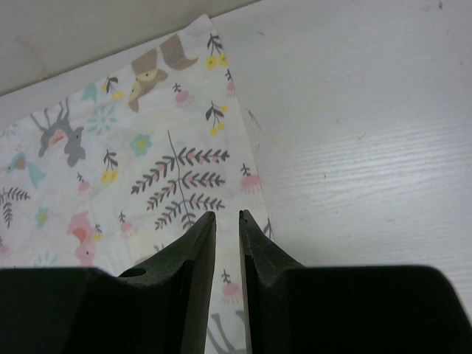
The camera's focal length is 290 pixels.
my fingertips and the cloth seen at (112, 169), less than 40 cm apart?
Yes.
